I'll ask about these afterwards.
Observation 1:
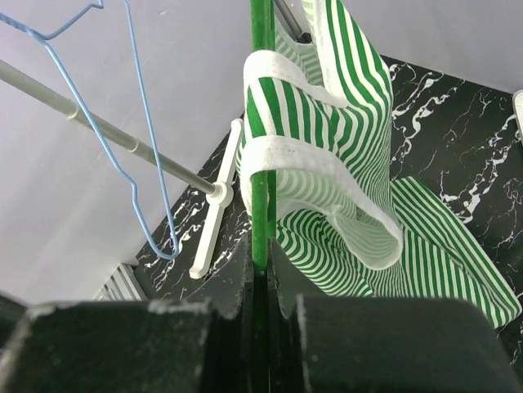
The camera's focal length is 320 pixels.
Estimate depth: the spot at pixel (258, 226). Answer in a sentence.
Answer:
The distance between the camera and the spot at pixel (258, 226) comes out to 4in.
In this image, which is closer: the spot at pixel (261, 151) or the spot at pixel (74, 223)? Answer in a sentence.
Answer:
Weighing the spot at pixel (261, 151) against the spot at pixel (74, 223) for camera distance, the nearer is the spot at pixel (261, 151).
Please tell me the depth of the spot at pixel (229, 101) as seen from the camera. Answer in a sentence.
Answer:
The distance between the lens and the spot at pixel (229, 101) is 31in.
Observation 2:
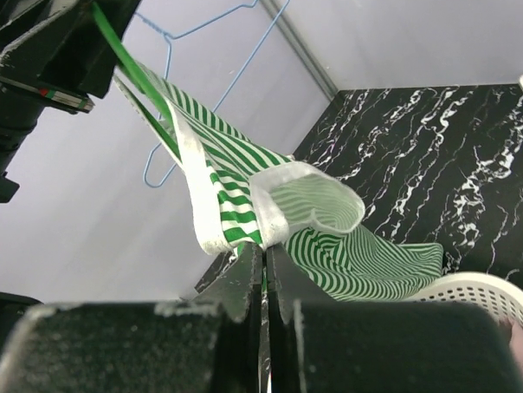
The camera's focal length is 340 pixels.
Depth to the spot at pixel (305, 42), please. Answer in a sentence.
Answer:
In camera coordinates, the spot at pixel (305, 42) has a depth of 36in.
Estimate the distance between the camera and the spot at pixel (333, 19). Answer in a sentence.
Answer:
The camera is separated from the spot at pixel (333, 19) by 31in.
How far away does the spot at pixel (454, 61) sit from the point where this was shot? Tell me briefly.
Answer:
The depth at the spot at pixel (454, 61) is 27in.
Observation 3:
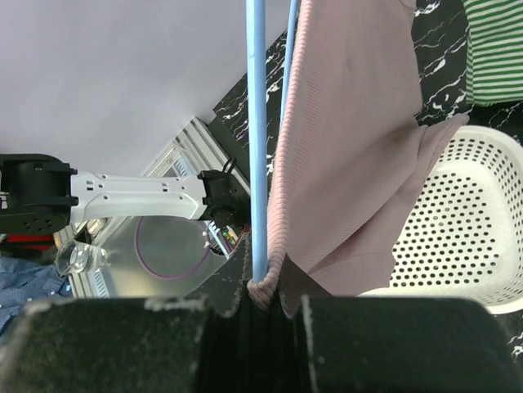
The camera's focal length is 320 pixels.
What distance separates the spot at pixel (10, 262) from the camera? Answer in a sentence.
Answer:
Along the camera's viewing axis, the spot at pixel (10, 262) is 49in out.
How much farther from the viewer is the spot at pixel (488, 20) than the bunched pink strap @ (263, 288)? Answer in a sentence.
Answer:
Depth-wise, the spot at pixel (488, 20) exceeds the bunched pink strap @ (263, 288) by 12in.
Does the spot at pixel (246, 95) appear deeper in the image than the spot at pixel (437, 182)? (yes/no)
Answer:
Yes.
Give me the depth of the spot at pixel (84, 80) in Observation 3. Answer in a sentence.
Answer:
The camera is separated from the spot at pixel (84, 80) in Observation 3 by 24in.
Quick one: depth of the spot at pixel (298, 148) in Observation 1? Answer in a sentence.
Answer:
The spot at pixel (298, 148) in Observation 1 is at a depth of 5in.
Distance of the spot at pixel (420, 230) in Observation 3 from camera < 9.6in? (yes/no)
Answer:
No.
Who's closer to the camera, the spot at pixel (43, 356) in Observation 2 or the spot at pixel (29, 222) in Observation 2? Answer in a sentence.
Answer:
Between the spot at pixel (29, 222) in Observation 2 and the spot at pixel (43, 356) in Observation 2, the nearer to the camera turns out to be the spot at pixel (43, 356) in Observation 2.
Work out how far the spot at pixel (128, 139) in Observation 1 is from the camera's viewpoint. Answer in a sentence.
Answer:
The camera sees the spot at pixel (128, 139) in Observation 1 at a depth of 20in.
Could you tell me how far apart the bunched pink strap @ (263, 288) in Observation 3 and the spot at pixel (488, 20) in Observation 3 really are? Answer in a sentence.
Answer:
distance from the bunched pink strap @ (263, 288) in Observation 3 to the spot at pixel (488, 20) in Observation 3 is roughly 19in
